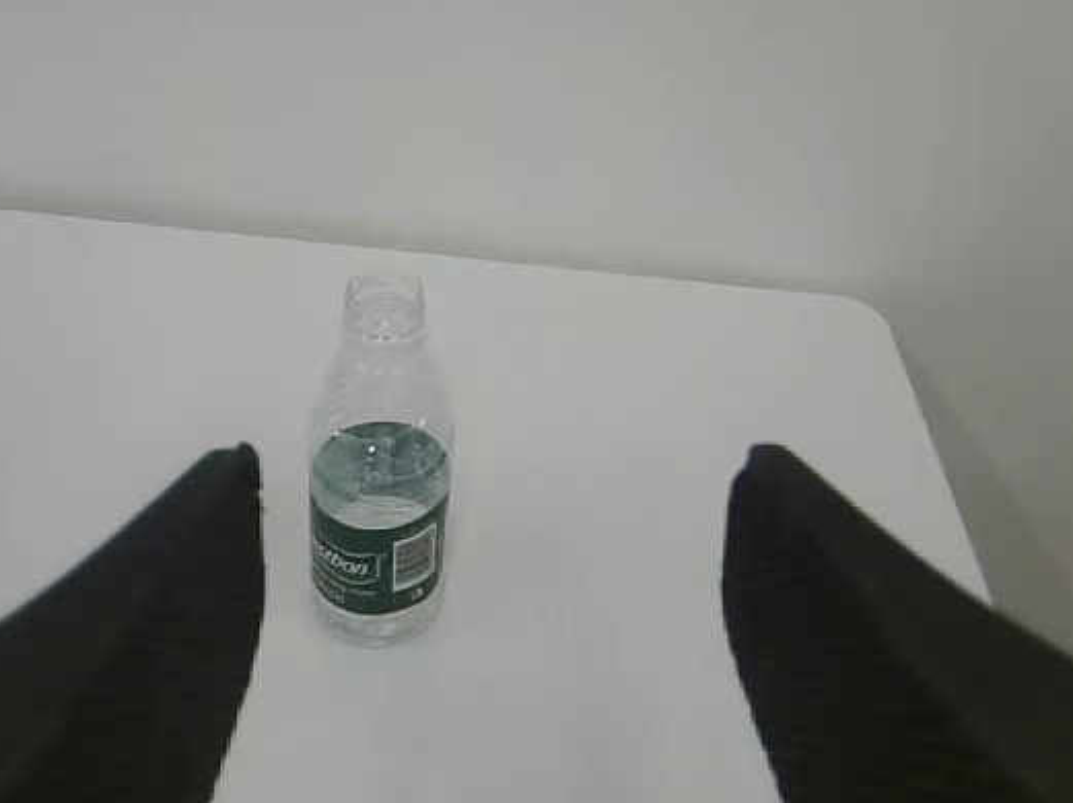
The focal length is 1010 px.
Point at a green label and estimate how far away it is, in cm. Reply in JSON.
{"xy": [373, 571], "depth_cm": 41.1}
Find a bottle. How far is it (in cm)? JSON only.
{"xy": [382, 421], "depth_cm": 38.5}
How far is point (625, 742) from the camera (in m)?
0.414
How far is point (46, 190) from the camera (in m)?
0.726
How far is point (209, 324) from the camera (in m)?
0.622
